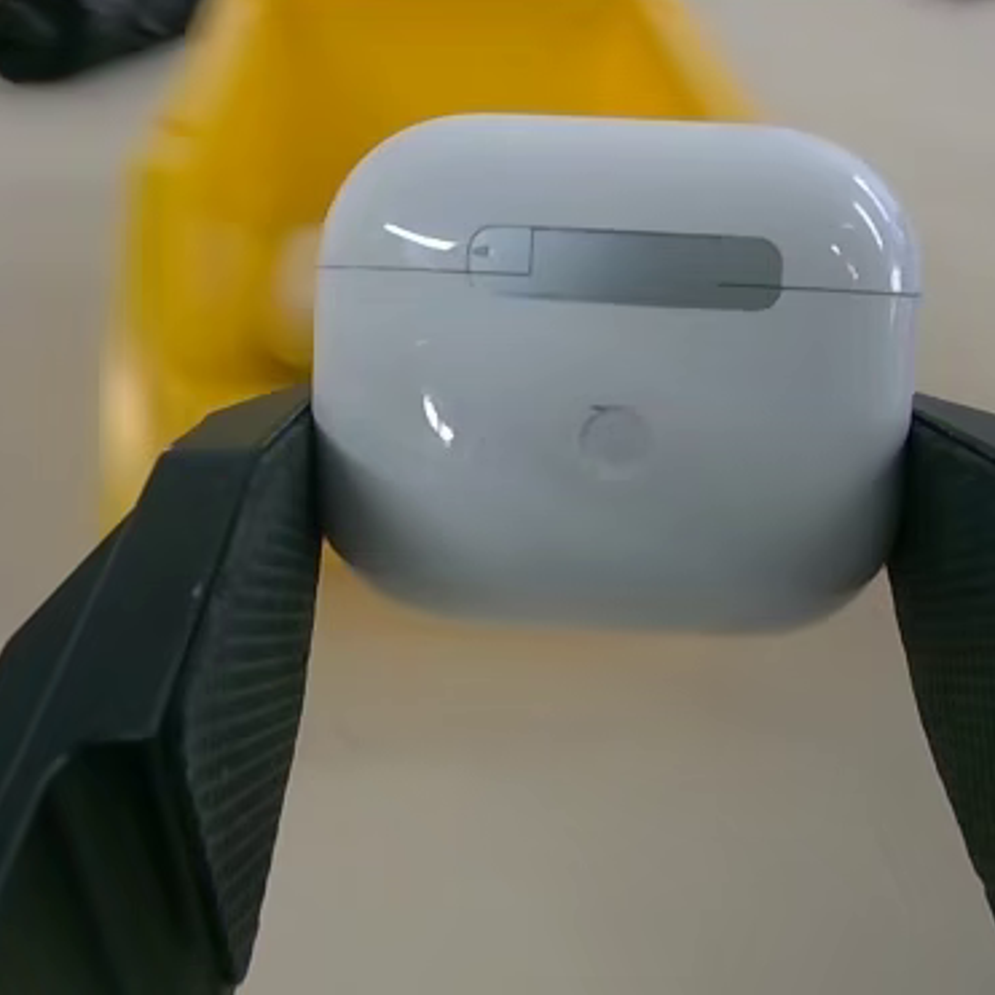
Would you say the white case is wider than 0.9 inches? Return a boolean.
True

Depth of the white case from the viewer? Use inches. Just the number.
3.4

